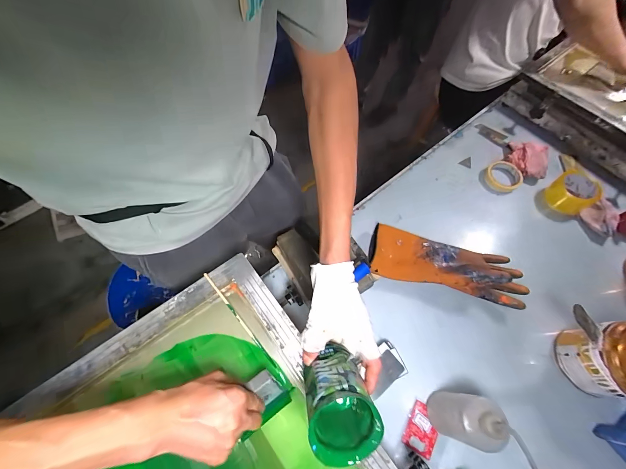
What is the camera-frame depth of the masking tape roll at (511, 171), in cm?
78.6
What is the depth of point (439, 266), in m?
0.600
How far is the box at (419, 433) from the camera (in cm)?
53.4
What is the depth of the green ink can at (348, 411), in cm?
32.4
